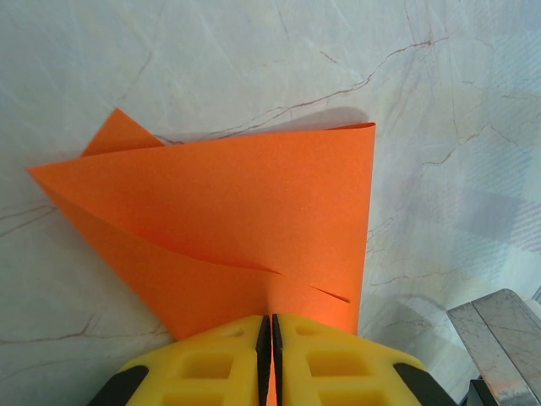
- Not the pixel distance, the real one: how far is the spot at pixel (x=281, y=155) from the spot at pixel (x=46, y=200)?
- Best guess: 0.049 m.
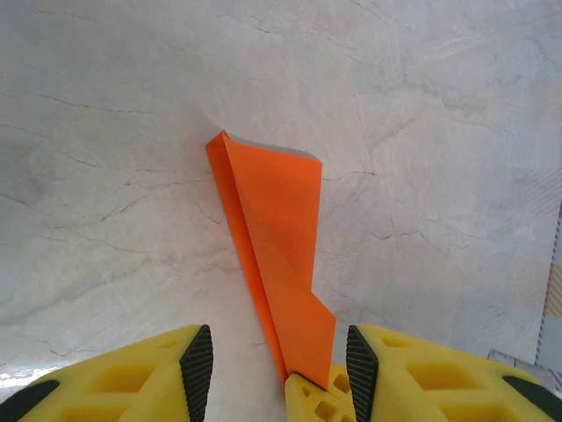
- Not the pixel distance, the real one: how far is the spot at pixel (x=415, y=223) from the spot at pixel (x=112, y=359)?
- Best guess: 0.275 m.
